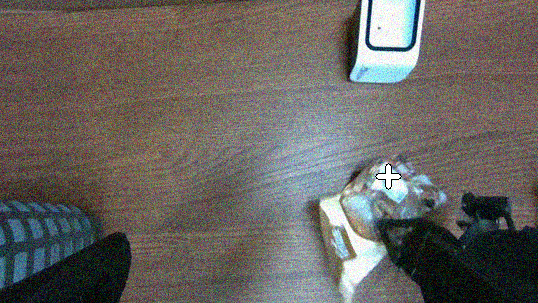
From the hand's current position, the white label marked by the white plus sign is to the right.
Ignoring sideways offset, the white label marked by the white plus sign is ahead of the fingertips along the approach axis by 9 inches.
